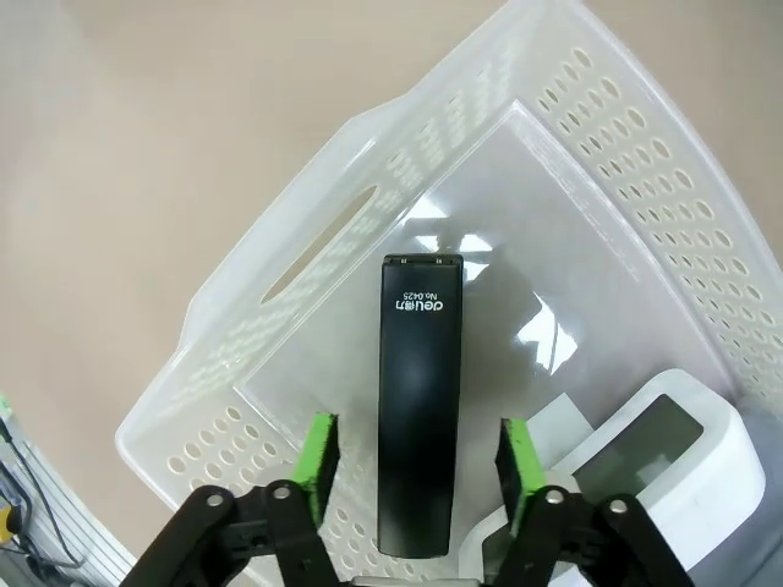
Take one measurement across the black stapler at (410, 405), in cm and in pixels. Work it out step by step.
Real size ≈ 2.8 cm
Endpoints: (378, 405), (457, 407)
Size in pixels = √((457 − 378)² + (407 − 405)²) = 79 px
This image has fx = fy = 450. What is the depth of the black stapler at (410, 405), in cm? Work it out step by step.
Depth = focal length × real size ÷ size in pixels = 450 × 2.8 ÷ 79 = 15.9 cm
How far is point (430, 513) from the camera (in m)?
0.157
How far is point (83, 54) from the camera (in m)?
0.210
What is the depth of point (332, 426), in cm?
14.1
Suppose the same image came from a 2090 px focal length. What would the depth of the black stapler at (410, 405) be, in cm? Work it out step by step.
Depth = focal length × real size ÷ size in pixels = 2090 × 2.8 ÷ 79 = 74.1 cm
